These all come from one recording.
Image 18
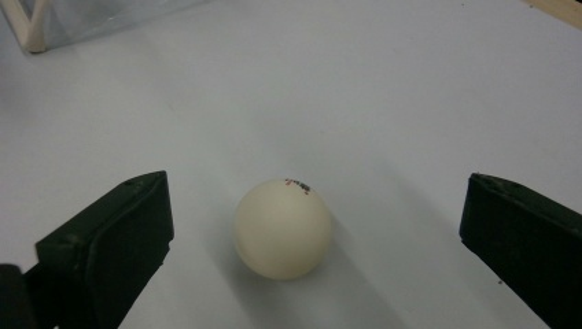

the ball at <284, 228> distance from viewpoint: 10.5 cm
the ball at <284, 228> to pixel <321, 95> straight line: 10.7 cm
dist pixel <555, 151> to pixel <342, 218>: 13.5 cm
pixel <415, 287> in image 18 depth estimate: 12.9 cm
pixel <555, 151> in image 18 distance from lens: 17.1 cm
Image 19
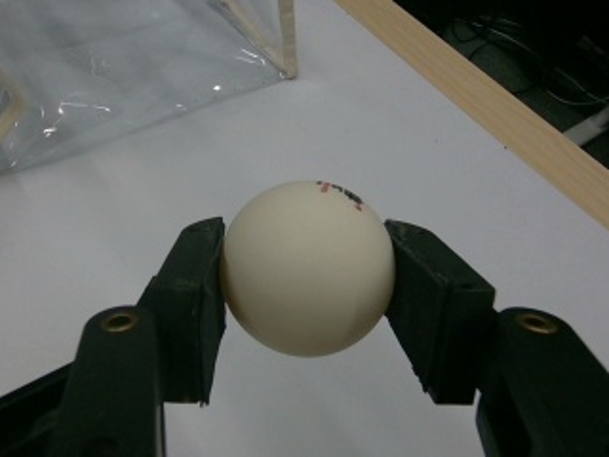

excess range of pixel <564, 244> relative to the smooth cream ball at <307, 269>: 22.5 cm
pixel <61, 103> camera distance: 27.9 cm
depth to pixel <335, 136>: 31.5 cm
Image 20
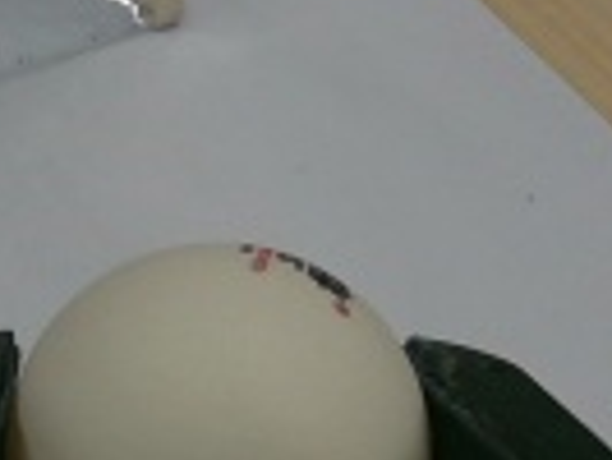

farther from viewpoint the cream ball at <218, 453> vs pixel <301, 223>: pixel <301, 223>
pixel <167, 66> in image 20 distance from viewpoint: 32.0 cm
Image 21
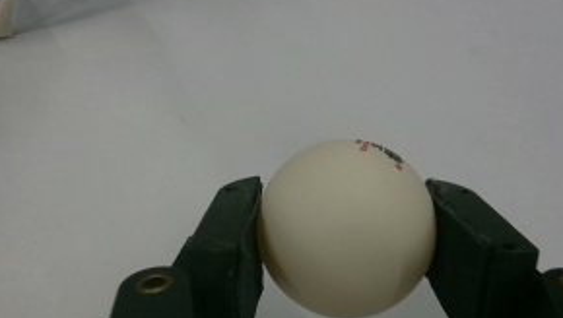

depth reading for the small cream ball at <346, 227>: 7.2 cm
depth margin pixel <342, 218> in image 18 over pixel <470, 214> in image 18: 5.7 cm
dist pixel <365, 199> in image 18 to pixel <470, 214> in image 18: 6.5 cm
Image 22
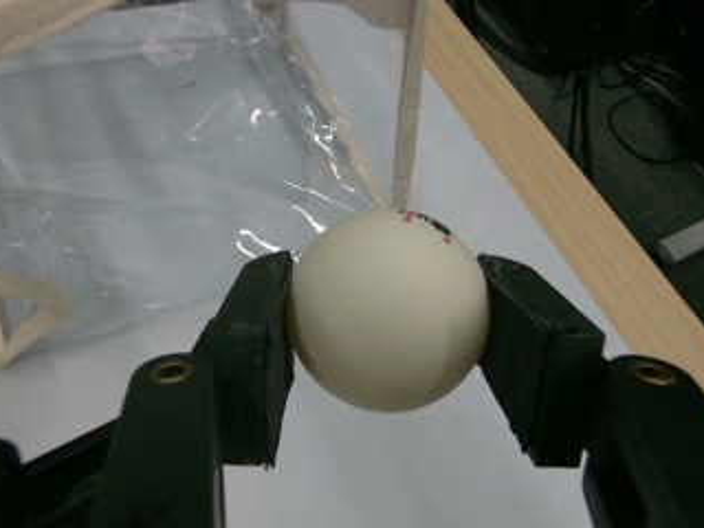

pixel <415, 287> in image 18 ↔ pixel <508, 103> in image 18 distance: 13.9 cm
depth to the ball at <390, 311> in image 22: 7.8 cm
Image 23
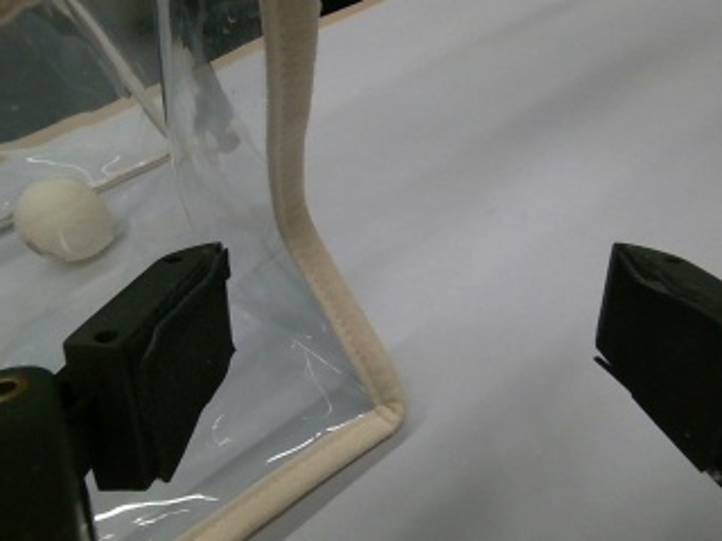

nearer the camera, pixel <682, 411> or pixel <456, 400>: pixel <682, 411>
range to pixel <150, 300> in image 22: 27.0 cm
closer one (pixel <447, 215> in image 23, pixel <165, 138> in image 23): pixel <447, 215> in image 23
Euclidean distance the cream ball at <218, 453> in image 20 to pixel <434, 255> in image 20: 23.2 cm
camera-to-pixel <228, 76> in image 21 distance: 21.2 cm
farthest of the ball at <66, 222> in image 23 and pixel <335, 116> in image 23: pixel <335, 116> in image 23
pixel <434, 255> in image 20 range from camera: 30.4 cm
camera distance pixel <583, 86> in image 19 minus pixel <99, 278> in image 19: 129.1 cm
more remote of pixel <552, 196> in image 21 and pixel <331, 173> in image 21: pixel <552, 196> in image 21
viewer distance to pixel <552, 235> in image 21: 16.8 cm
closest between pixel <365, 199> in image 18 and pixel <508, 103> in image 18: pixel <365, 199> in image 18
